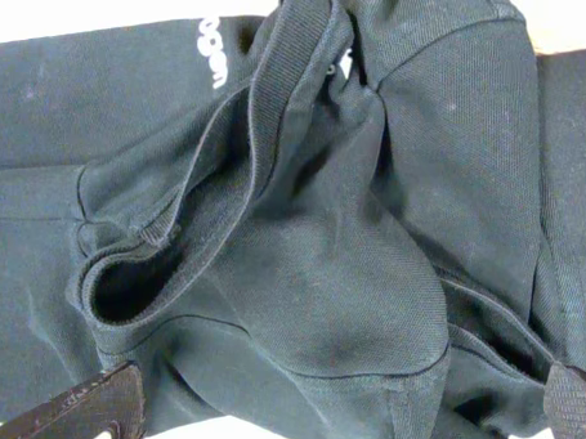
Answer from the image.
Could you tell me how far to the left or right the tiny white logo located at (210, 40) is from the fingers?
left: 6 centimeters

Please tell me how far I should go up or down in the end effector's frame to center on the tiny white logo located at (210, 40).
up: 7 centimeters

Along the gripper's pointing direction, would the tiny white logo located at (210, 40) lie beyond a 9 centimeters advance? Yes or no?
yes

